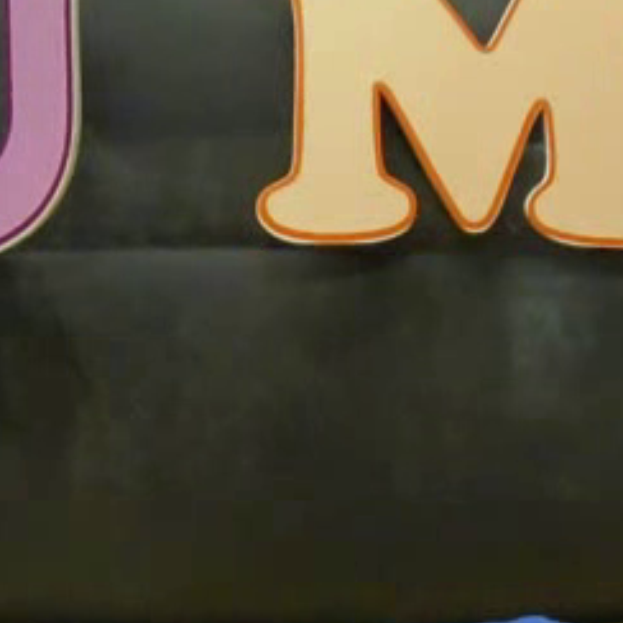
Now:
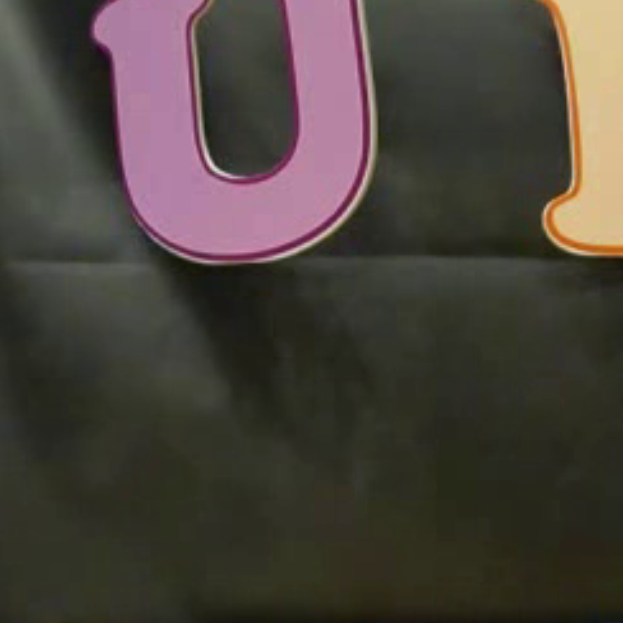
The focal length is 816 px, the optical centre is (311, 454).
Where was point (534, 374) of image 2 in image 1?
[252, 370]
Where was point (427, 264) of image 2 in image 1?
[149, 256]
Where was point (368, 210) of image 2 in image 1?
[82, 201]
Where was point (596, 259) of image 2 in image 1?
[318, 247]
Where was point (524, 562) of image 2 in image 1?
[249, 567]
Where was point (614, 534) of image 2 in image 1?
[343, 538]
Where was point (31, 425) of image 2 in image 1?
out of view
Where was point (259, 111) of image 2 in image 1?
out of view
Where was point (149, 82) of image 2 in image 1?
out of view
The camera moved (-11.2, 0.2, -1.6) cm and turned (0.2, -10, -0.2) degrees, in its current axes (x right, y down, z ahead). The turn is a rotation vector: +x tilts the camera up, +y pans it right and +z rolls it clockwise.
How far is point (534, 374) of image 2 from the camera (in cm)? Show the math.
Same point in image 1: (252, 370)
Lens distortion: too large to triangulate
Estimated depth: about 61.4 cm
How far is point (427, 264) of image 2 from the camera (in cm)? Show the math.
Same point in image 1: (149, 256)
Lens distortion: too large to triangulate
Estimated depth: about 61.7 cm
